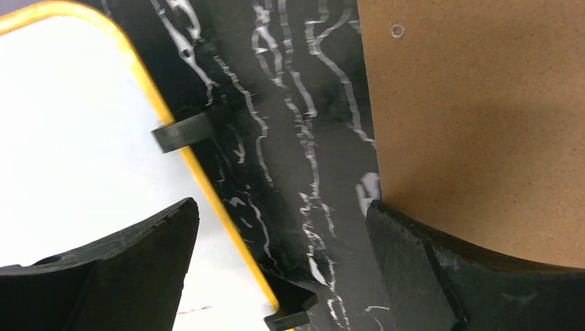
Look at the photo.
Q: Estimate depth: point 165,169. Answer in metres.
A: 0.166 metres
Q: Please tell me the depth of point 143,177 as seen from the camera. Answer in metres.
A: 0.163 metres
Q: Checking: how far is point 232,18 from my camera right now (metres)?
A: 0.134 metres
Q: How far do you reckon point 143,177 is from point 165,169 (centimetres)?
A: 1.3 centimetres
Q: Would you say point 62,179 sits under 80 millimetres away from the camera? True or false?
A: false
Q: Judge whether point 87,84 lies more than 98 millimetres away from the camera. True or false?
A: true
